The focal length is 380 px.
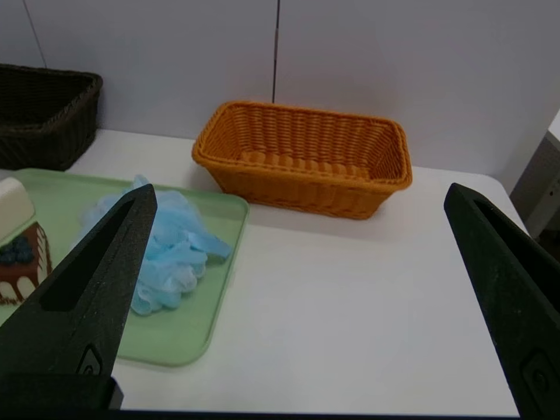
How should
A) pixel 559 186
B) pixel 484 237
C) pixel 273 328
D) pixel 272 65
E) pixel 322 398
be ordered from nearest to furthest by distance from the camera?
1. pixel 484 237
2. pixel 322 398
3. pixel 273 328
4. pixel 272 65
5. pixel 559 186

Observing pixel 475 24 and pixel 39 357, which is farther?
pixel 475 24

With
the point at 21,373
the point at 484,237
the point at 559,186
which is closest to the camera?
the point at 21,373

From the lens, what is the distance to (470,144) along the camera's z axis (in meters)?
0.63

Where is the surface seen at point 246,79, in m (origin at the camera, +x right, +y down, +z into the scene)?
(-0.054, -0.209, 0.603)

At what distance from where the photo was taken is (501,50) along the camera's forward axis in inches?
20.75

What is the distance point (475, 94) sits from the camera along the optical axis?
0.57 meters

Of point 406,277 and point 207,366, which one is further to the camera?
point 406,277

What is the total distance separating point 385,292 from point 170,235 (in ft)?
0.83

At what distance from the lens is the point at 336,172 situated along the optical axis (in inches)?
24.21

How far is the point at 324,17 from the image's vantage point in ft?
1.73

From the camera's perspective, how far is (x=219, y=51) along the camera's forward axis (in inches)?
22.77

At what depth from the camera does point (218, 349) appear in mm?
379

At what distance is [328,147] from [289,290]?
0.28 meters

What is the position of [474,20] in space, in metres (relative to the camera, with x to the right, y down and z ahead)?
(0.256, -0.250, 0.506)

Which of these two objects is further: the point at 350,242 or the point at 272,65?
the point at 272,65

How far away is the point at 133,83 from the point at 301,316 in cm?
48.2

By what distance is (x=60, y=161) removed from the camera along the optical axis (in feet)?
1.88

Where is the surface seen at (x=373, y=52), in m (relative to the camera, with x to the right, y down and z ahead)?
(0.135, -0.228, 0.551)

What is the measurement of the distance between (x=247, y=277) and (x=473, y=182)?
424 mm

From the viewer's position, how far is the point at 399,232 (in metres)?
0.53

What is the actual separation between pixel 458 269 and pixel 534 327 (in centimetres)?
44.6

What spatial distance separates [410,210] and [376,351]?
0.25 metres
